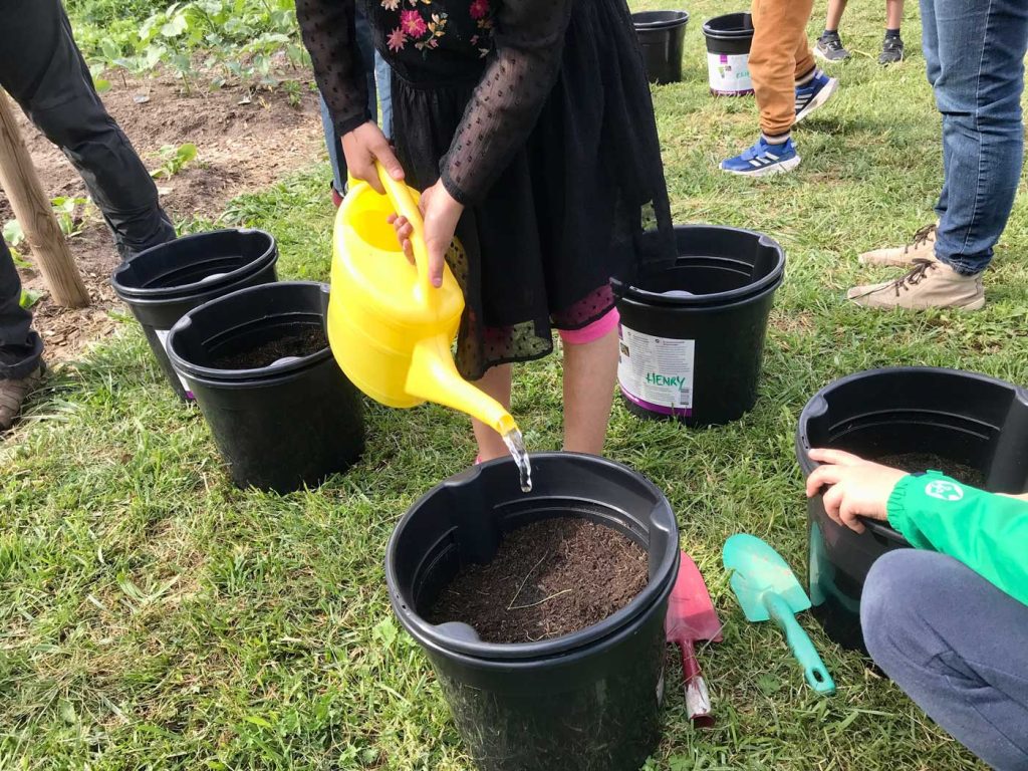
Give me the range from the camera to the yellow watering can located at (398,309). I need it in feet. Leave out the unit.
4.7
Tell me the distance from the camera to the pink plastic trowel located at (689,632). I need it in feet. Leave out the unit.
5.1
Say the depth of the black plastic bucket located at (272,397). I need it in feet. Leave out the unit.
6.0
